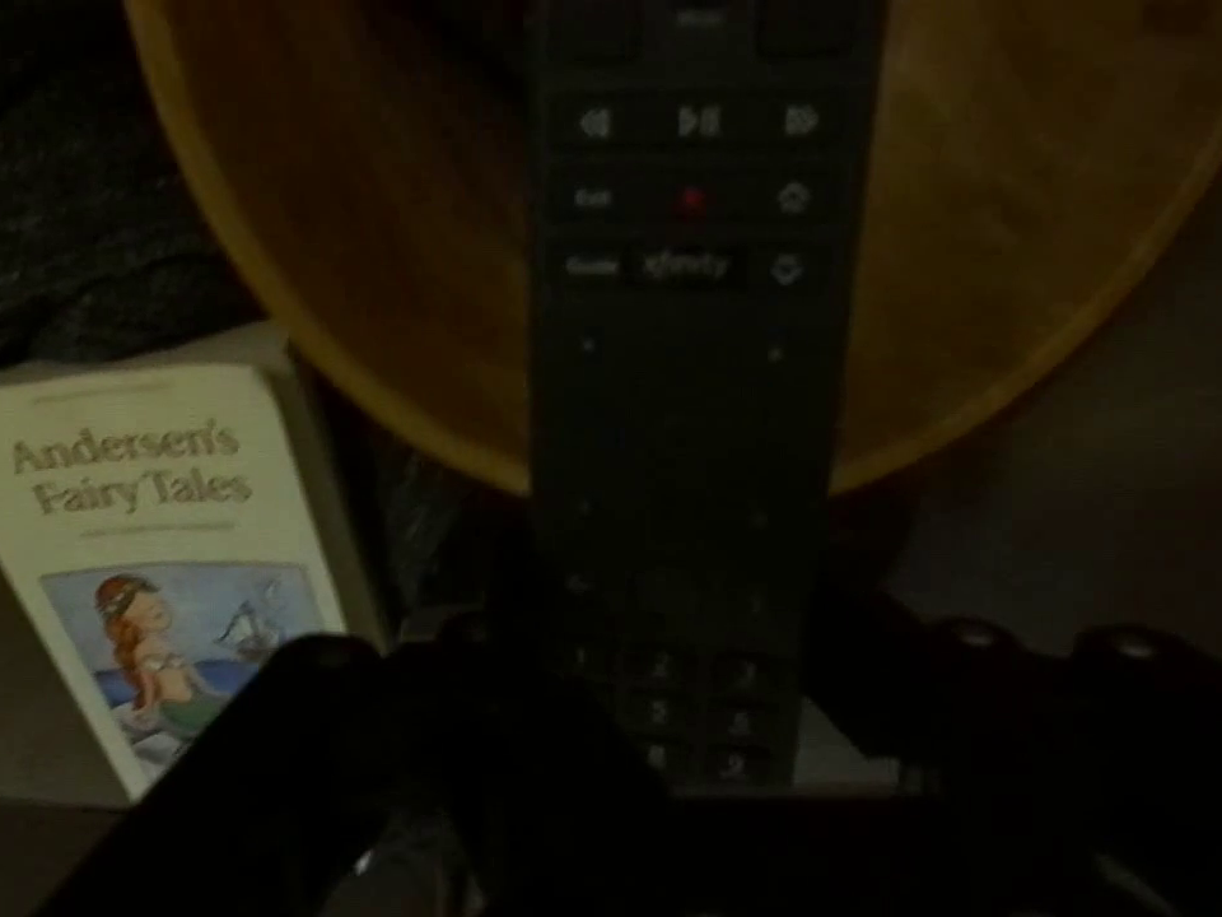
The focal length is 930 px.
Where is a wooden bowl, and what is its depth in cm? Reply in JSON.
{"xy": [382, 395], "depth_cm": 23.3}
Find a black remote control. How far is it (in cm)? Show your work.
Pixel: (691, 382)
Edges: (529, 393), (838, 396)
Size in the image = √((838 − 529)² + (396 − 393)²) = 309 px
Actual size ≈ 4.3 cm
Depth = focal length × actual size / size in the image = 930 × 4.3 / 309 = 12.9 cm
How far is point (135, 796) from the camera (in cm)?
39.5
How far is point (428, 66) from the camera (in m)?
0.307
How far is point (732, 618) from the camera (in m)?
0.144
